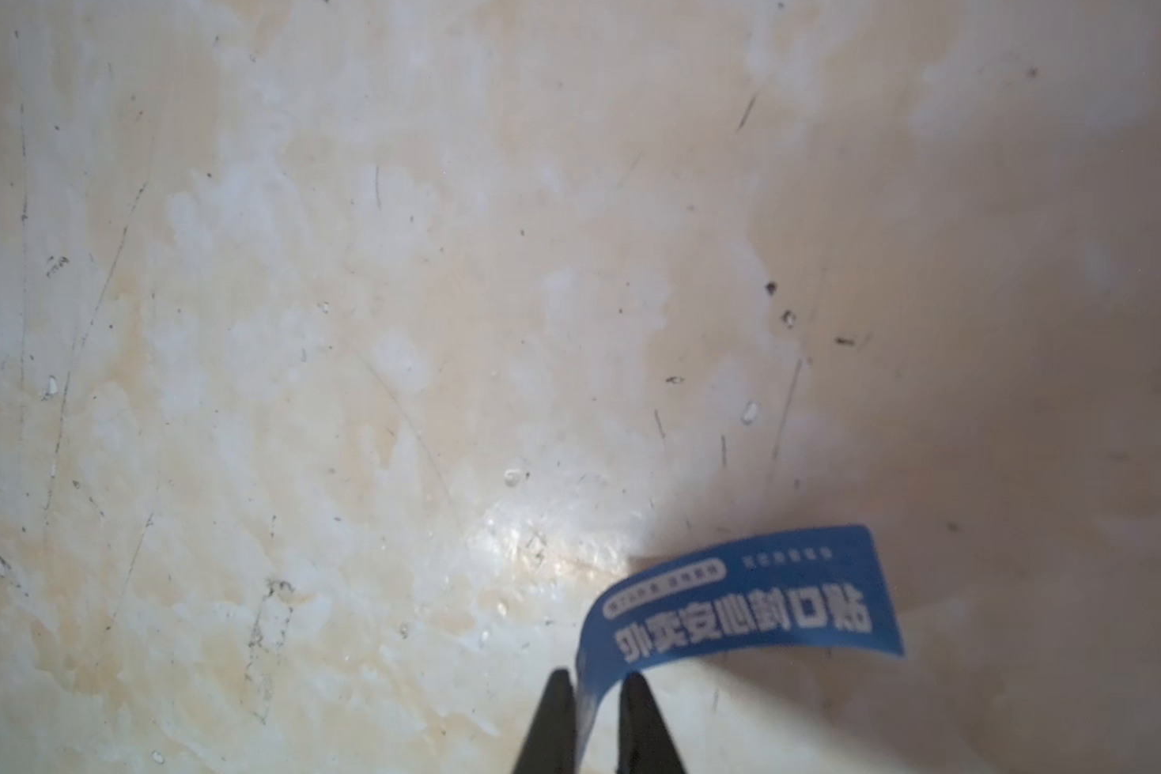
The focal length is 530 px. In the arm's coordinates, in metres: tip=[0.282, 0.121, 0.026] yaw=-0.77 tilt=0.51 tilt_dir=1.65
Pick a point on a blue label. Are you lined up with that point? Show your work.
Blue label: pixel (739, 596)
Spot straight below the gripper: (620, 654)
Offset right in the picture ~ 0.024 m
Offset up in the picture ~ 0.016 m
Picture right, in the arm's axes = (cos(yaw), sin(yaw)) = (cos(-0.77), sin(-0.77)) = (0.718, -0.696)
Picture up, in the arm's axes = (-sin(yaw), cos(yaw)) = (0.696, 0.718)
Move = offset right * picture right + offset up * picture up = 0.024 * (0.718, -0.696) + 0.016 * (0.696, 0.718) = (0.028, -0.005) m
New position = tip + move = (0.282, 0.121) + (0.028, -0.005) = (0.310, 0.116) m
Length of the move = sqrt(0.028**2 + (-0.005)**2) = 0.028 m
Lined up (within 0.02 m)? 0.028 >= 0.02, so no
